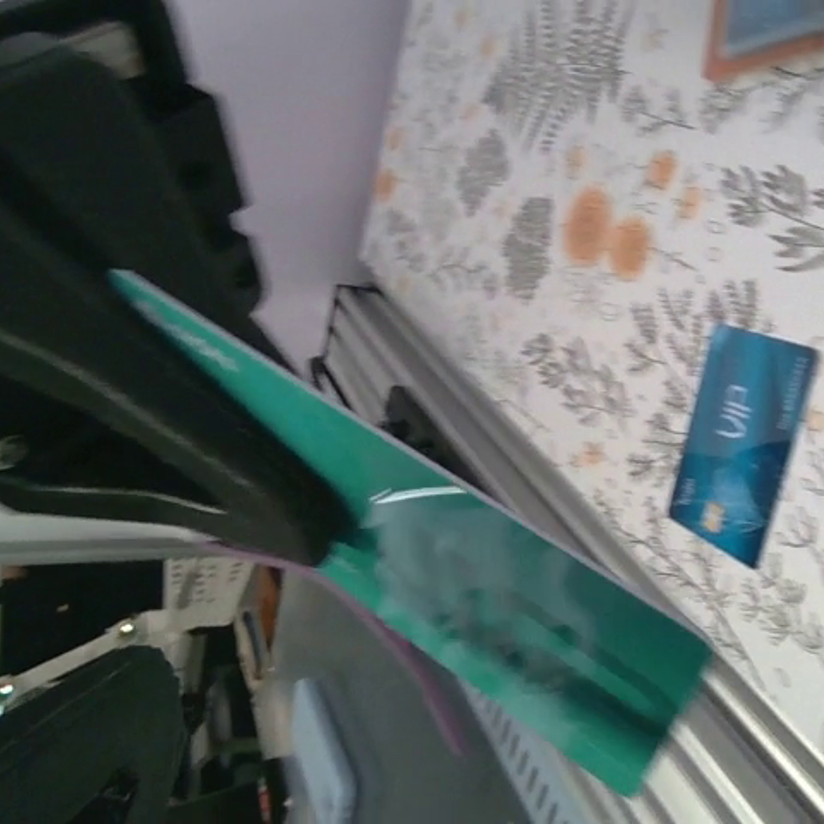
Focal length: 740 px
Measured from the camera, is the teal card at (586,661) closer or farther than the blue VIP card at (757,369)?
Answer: Closer.
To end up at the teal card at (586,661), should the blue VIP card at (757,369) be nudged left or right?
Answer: Left.
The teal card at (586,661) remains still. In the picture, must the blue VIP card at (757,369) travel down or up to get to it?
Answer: Down.
